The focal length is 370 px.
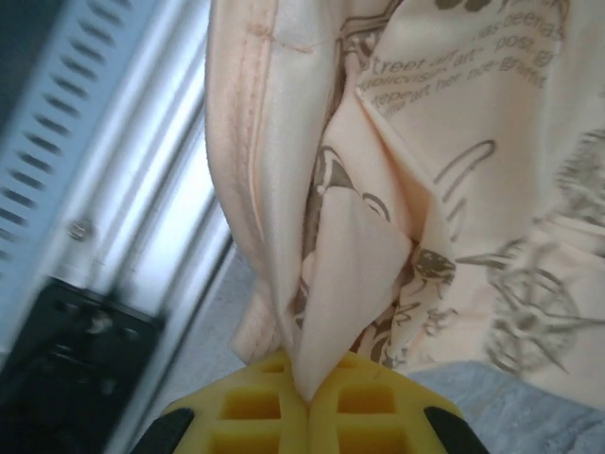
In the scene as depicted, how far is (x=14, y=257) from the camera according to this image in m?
0.200

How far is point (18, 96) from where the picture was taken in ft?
0.633

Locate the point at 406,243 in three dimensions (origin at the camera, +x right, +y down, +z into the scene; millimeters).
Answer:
(28, 4, 100)

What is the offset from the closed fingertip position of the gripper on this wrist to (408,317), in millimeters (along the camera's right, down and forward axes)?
(35, -5, 32)

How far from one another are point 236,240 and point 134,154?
14.9 centimetres

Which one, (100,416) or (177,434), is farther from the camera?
(100,416)

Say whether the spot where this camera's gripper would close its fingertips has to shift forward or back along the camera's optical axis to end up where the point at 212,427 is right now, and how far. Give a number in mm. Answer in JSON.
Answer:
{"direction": "back", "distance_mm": 35}

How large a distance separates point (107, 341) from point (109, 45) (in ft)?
0.534

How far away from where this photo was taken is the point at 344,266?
78 mm

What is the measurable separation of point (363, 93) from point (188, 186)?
0.454 feet

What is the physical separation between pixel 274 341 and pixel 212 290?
13.4 cm

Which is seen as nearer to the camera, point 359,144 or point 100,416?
point 359,144

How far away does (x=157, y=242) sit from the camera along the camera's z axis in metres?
0.209

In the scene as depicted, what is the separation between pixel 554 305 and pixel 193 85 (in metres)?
0.258

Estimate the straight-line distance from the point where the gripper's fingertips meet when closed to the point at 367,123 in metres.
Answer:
0.064

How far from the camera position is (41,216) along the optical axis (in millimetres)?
200

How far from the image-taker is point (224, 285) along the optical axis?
8.53 inches

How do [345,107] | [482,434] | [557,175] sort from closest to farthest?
[345,107], [557,175], [482,434]

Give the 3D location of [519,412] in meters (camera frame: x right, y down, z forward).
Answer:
(0.147, 0.127, 0.250)

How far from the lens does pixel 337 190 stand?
0.265 feet

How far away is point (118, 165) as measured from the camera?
203mm

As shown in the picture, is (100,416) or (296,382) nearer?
(296,382)

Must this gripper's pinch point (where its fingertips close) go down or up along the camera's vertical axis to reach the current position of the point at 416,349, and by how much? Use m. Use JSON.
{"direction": "down", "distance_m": 0.034}

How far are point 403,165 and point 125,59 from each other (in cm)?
17.4

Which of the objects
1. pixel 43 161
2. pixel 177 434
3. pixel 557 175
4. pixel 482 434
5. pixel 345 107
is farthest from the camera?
pixel 482 434

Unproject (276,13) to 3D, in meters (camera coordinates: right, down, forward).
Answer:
(-0.005, -0.042, 0.073)

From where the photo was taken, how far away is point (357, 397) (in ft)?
0.235
